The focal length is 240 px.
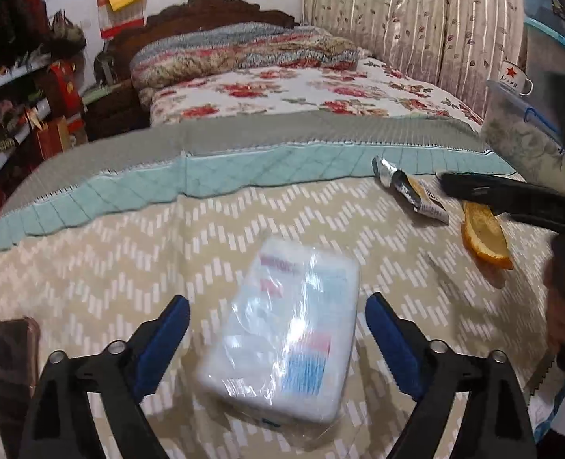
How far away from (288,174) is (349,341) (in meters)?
0.189

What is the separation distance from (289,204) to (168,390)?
175mm

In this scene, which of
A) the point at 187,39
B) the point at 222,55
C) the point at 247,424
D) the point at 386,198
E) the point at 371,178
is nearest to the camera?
the point at 247,424

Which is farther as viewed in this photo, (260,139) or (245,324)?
(260,139)

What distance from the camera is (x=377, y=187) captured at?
9.71 inches

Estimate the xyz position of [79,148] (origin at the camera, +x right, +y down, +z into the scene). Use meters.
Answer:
(-0.404, -0.165, 0.334)

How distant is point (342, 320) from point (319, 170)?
190 mm

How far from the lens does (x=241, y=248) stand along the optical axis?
7.01 inches

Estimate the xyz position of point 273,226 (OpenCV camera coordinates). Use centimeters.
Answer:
(-0.8, -0.2, 19.5)

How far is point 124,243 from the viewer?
0.173m

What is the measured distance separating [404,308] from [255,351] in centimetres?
11.4

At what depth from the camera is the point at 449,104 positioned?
887 millimetres

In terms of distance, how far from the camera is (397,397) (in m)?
0.106

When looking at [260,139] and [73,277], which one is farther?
[260,139]

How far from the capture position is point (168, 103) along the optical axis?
69.6 cm

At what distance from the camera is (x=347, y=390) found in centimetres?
11.2

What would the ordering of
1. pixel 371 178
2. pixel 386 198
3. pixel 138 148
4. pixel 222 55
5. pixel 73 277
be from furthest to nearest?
pixel 222 55 → pixel 138 148 → pixel 371 178 → pixel 386 198 → pixel 73 277

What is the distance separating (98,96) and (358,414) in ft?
6.313

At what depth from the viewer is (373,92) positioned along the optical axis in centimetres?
85.9

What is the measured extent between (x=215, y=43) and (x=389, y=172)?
177.4 cm

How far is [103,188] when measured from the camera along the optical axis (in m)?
0.223

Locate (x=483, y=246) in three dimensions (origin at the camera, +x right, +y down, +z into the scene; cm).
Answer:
(19.8, 1.6, 17.6)

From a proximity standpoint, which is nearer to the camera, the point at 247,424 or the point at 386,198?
the point at 247,424
